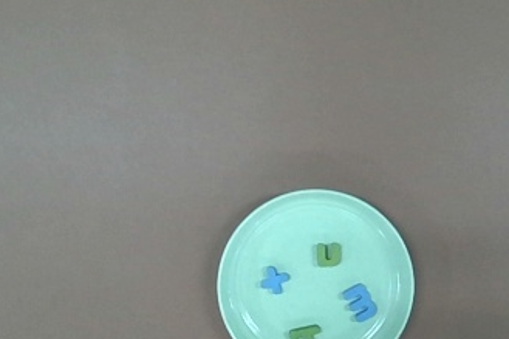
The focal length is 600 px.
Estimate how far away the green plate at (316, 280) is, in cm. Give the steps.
Real size ≈ 20.0 cm
Opposite edges: (217, 285), (413, 285)
Apparent size = 413 - 217 = 196 px
Distance from the camera = focal length · real size / apparent size = 600 · 20.0 / 196 = 61.2 cm
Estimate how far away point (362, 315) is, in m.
0.630
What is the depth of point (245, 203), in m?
0.624
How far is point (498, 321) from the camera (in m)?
0.640
